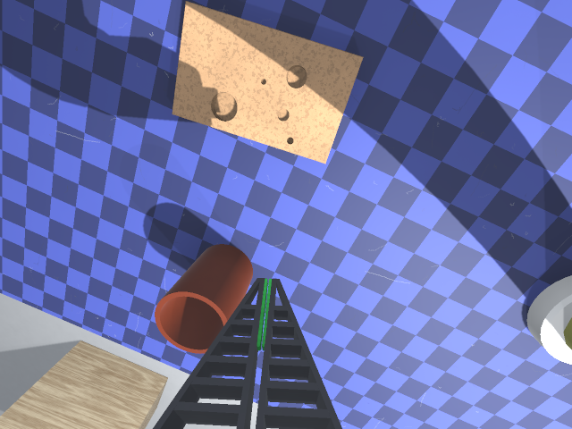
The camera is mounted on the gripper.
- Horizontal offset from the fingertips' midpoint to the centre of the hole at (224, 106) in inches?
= 3.8
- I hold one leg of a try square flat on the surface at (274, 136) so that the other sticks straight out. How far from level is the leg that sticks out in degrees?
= 90
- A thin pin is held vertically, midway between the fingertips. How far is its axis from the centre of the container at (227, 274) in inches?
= 4.2
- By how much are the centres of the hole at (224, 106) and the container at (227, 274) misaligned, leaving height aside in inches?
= 6.2
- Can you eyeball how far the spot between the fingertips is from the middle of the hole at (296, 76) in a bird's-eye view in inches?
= 3.8
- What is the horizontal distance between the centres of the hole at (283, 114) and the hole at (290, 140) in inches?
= 0.8
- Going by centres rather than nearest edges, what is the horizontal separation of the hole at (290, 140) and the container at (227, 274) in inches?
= 5.8
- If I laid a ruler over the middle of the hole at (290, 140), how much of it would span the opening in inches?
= 0.2
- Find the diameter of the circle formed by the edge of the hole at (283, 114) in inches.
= 0.4
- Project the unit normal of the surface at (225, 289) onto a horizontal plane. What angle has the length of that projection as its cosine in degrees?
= 1
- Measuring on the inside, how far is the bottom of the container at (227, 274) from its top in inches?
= 3.0
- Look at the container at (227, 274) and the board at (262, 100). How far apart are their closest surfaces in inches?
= 4.2
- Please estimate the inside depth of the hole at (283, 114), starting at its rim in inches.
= 0.2
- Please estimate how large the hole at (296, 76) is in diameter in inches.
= 0.6
